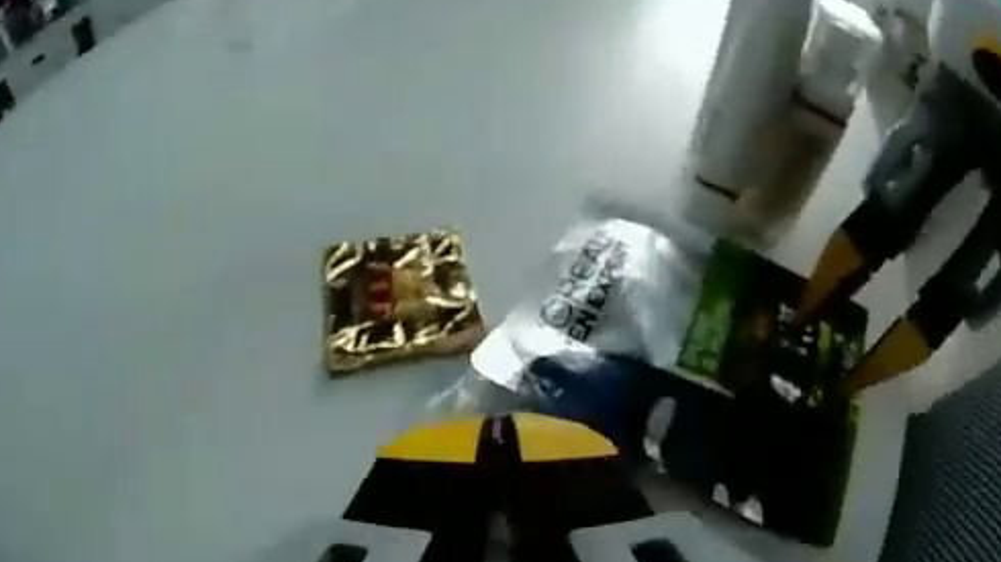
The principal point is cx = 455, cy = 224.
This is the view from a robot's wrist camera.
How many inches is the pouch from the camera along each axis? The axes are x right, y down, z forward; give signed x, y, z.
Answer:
(3.5, 2.1, 5.5)
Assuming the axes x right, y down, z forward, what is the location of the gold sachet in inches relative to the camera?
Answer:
(-1.4, 1.1, 6.7)
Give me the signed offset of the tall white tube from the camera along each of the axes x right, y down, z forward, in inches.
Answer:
(4.0, -2.4, 4.7)
